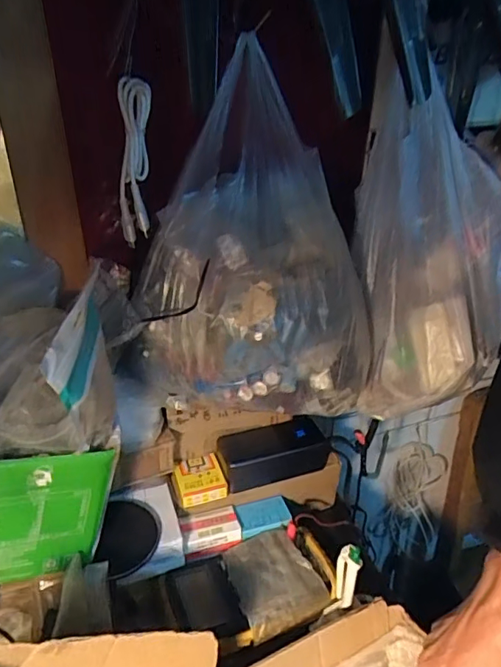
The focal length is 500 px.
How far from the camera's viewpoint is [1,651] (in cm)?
31.7

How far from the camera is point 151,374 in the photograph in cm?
53.3

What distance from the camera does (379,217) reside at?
1.704 feet

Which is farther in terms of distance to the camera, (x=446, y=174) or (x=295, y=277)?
(x=446, y=174)

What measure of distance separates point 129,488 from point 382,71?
0.539 metres

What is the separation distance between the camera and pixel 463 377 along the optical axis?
520 millimetres

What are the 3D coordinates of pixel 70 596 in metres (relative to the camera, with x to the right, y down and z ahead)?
(-0.158, 0.230, 0.442)

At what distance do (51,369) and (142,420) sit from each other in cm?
23.5

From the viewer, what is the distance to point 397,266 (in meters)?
0.519

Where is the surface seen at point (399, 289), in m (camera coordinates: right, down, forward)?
(0.156, -0.046, 0.529)

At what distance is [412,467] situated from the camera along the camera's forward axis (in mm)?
925

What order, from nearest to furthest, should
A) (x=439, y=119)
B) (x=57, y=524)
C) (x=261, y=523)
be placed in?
(x=57, y=524) → (x=439, y=119) → (x=261, y=523)

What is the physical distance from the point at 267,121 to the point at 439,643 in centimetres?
44.7

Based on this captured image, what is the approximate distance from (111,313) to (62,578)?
25.0cm

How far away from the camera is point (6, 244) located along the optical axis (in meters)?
0.503

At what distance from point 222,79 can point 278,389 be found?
11.26 inches

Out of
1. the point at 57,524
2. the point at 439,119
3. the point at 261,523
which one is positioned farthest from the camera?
the point at 261,523

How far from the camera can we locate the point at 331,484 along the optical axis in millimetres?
662

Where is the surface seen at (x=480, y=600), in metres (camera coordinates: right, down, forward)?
(0.165, 0.192, 0.362)

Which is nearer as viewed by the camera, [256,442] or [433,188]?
[433,188]

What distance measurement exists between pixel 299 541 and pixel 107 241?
402 mm

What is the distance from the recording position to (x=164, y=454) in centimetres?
57.0
